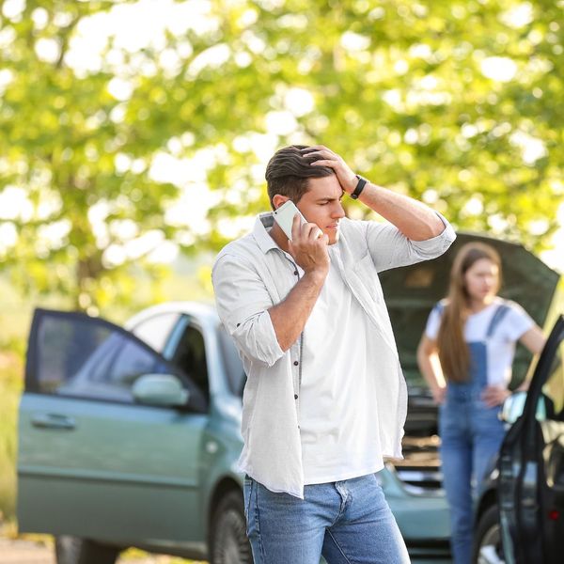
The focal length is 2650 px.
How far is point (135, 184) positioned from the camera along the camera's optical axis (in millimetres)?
28392

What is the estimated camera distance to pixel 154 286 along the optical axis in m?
38.4

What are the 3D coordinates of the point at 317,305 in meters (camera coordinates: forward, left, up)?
(7.45, -0.10, -0.06)

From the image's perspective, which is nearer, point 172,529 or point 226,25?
point 172,529

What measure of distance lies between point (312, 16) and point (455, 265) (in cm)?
1450

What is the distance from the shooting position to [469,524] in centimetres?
1320

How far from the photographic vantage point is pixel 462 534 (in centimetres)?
1316

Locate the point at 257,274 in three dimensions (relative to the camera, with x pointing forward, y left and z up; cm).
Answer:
(738, 7, 2)

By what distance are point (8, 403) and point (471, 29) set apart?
8649 mm

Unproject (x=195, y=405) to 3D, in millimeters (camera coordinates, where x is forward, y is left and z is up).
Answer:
(14130, 463, -659)

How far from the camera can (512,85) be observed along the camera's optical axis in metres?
21.9

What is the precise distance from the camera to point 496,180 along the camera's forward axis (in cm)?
2463

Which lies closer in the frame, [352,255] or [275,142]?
[352,255]

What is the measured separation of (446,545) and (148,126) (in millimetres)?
13927

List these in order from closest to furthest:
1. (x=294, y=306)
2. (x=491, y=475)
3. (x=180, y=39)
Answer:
(x=294, y=306) → (x=491, y=475) → (x=180, y=39)

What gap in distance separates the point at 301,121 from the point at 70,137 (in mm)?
2468

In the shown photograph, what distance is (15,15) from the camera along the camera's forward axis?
3080 cm

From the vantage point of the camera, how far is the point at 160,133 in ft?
88.0

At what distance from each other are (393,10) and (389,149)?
7.88 ft

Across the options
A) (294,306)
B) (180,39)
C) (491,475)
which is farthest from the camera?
(180,39)

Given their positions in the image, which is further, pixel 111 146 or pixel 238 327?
pixel 111 146

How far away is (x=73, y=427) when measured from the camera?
49.1ft

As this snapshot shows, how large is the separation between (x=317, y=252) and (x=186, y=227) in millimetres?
24713
